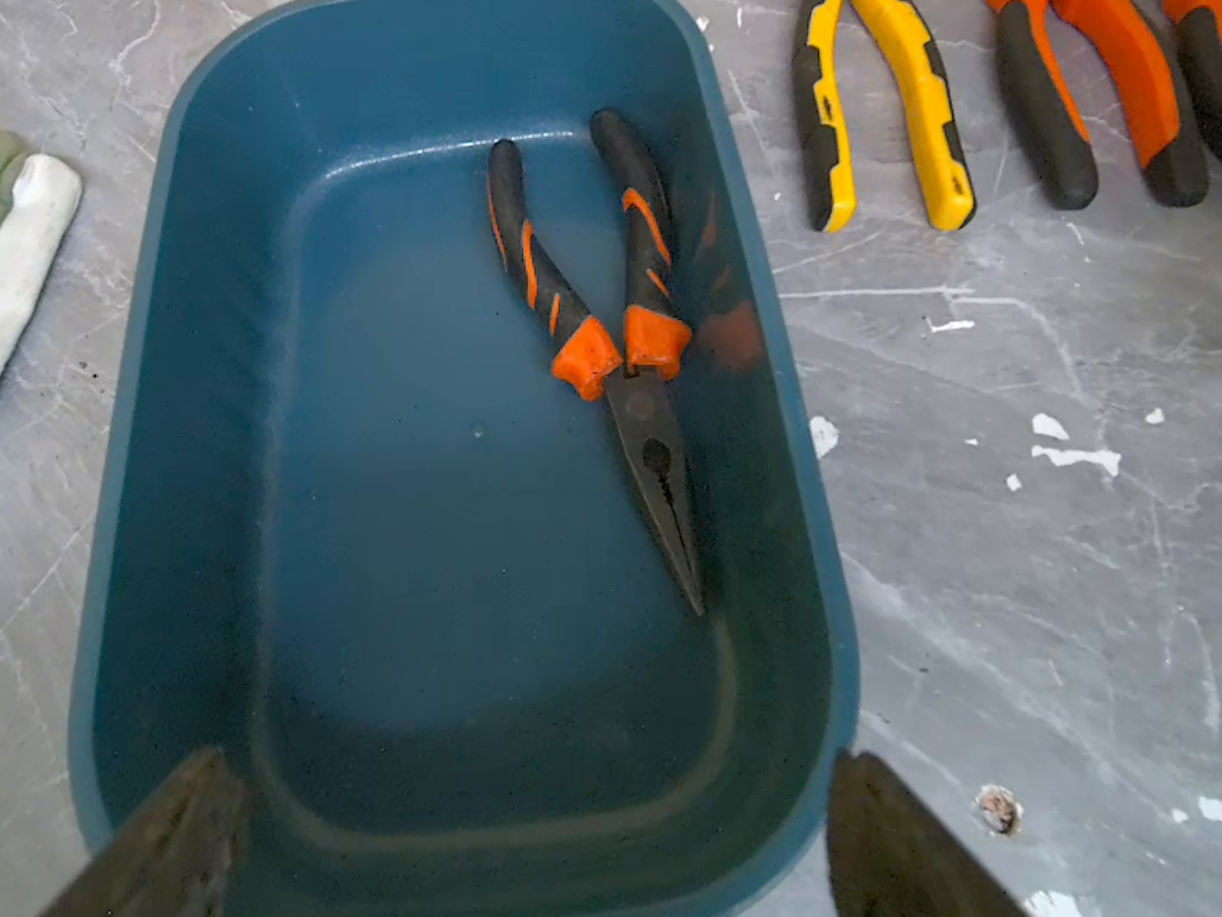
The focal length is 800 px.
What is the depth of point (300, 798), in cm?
21.2
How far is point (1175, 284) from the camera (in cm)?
25.1
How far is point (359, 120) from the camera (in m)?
0.29
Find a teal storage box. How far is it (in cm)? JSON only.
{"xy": [529, 761], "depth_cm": 21.1}
